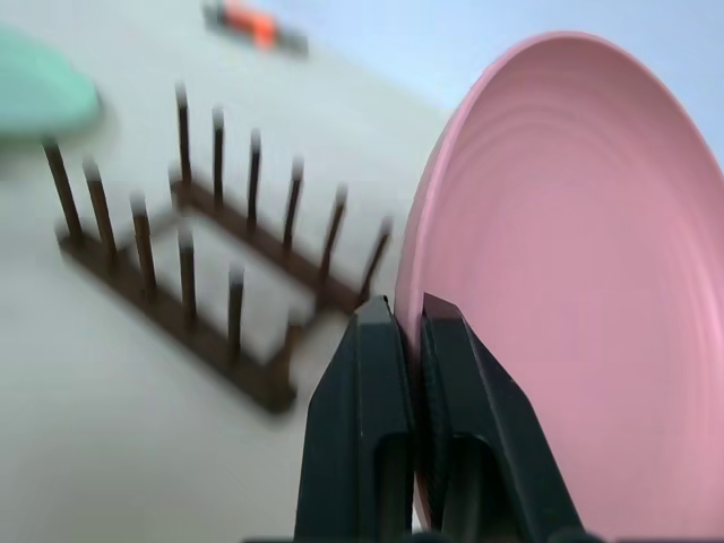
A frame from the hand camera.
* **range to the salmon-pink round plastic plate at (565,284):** 0.16 metres.
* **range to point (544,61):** 0.14 metres.
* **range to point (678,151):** 0.18 metres.
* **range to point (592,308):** 0.16 metres.
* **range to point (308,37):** 0.65 metres.
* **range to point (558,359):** 0.15 metres.
